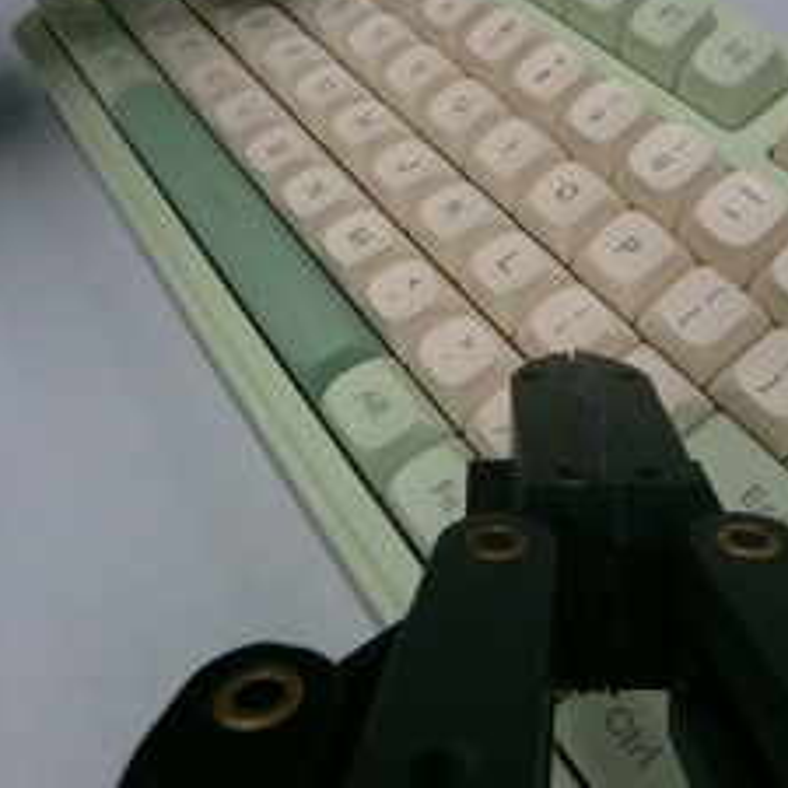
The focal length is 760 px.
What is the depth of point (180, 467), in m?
0.17
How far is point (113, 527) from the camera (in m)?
0.17
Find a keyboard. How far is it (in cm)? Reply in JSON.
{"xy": [478, 159], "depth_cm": 16.6}
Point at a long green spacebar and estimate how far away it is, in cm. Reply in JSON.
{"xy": [320, 334], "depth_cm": 15.2}
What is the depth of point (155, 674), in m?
0.15
